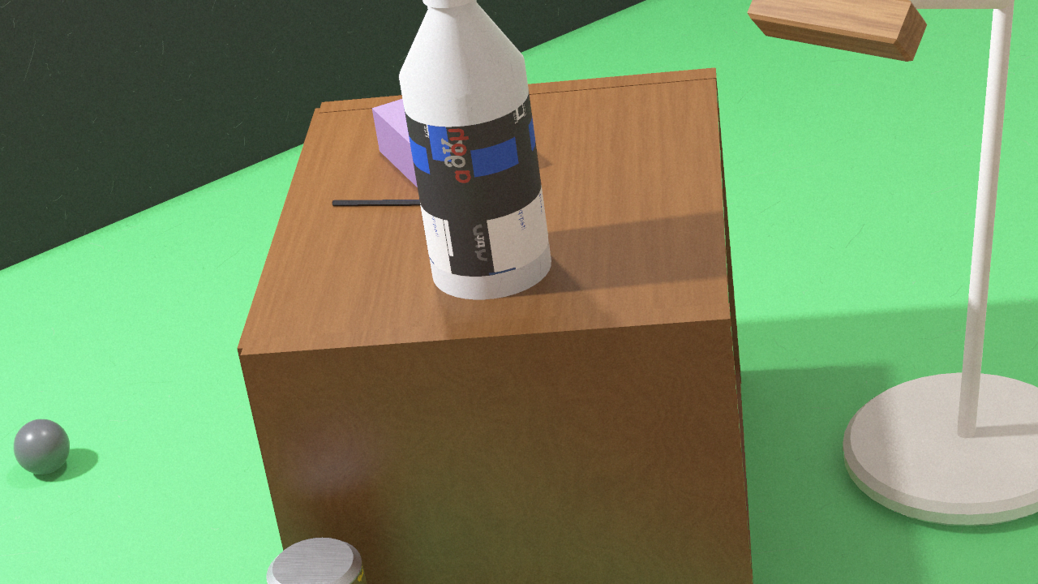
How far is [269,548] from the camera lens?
1.37 m

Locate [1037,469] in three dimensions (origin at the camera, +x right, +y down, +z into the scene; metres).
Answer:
(0.331, 0.113, 1.308)

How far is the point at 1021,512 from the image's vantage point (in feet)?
4.22

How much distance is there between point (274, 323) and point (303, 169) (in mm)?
188

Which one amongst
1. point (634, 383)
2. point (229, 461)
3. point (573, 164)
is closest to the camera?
point (634, 383)

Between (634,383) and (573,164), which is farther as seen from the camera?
(573,164)

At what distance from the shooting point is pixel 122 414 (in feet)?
5.03

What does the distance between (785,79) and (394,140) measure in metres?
0.70

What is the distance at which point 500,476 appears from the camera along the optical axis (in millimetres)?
1149

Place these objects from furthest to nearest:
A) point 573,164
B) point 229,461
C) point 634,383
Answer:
point 229,461
point 573,164
point 634,383

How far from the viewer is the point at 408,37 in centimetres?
192.5

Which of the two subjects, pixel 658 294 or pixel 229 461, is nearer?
pixel 658 294

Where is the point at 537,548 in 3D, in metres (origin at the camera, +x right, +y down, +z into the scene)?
(0.010, 0.147, 1.174)

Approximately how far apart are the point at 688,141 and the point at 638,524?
0.25 m

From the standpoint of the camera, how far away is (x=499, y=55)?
1.08m

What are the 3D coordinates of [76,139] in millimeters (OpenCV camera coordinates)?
(-378, -131, 1754)

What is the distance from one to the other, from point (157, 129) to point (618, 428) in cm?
79.7

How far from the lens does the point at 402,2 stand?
1.91m

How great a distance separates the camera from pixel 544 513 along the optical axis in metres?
1.16

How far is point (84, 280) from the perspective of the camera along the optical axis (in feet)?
5.65

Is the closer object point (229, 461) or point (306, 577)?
point (306, 577)

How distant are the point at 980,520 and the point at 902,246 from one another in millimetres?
363

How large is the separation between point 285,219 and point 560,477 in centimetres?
24.4
